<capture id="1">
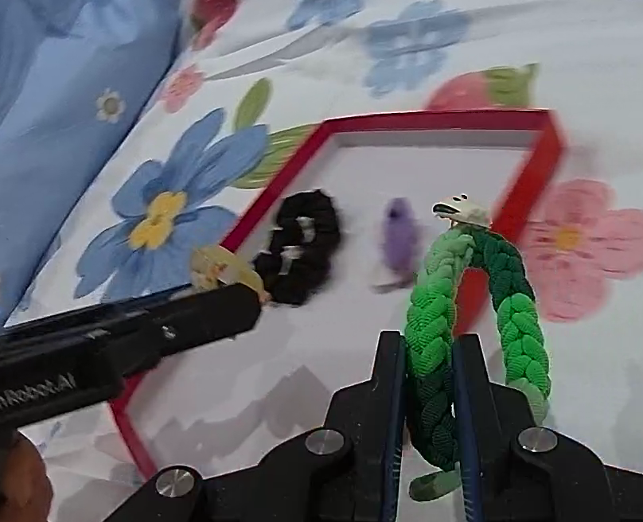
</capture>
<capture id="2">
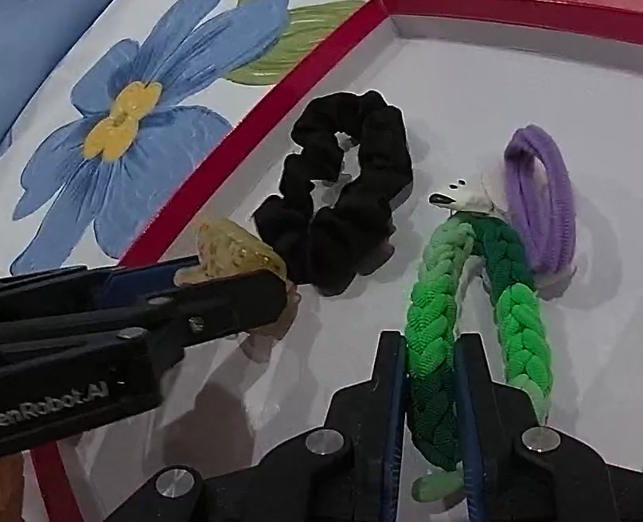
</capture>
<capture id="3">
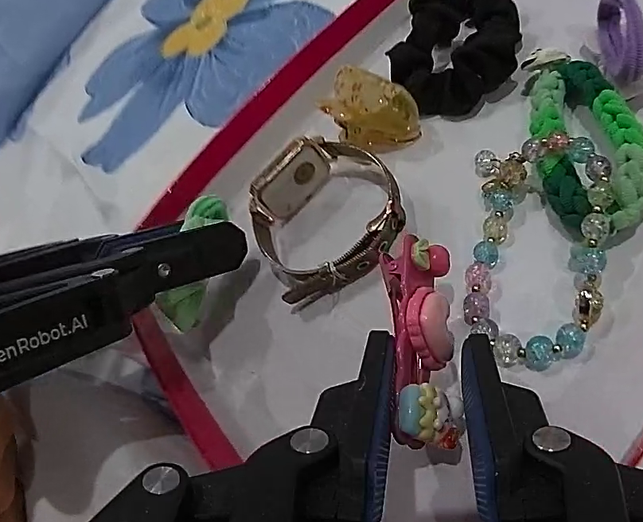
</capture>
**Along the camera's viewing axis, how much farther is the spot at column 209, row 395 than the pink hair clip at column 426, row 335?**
0.069 meters.

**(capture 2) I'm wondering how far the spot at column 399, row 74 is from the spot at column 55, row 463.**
0.250 meters.

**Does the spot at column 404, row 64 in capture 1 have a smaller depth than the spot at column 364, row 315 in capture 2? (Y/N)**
N.

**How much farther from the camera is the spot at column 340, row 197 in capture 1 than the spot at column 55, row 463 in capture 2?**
0.158 meters.

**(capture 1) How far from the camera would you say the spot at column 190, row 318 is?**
0.178 meters.

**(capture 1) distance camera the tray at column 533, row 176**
0.230 meters.

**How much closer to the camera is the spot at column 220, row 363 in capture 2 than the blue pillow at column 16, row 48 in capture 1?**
0.518 meters.

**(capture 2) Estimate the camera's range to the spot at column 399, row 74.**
0.222 meters.

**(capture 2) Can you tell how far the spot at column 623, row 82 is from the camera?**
0.150 meters.

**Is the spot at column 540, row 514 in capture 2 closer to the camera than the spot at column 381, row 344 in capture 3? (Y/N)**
Y.

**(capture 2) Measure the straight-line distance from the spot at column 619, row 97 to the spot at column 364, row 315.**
0.123 meters.

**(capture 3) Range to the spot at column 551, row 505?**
0.063 meters.

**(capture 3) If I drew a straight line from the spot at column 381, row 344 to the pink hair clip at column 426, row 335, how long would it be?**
0.011 meters.

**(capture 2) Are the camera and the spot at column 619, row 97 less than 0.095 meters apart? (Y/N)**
N.

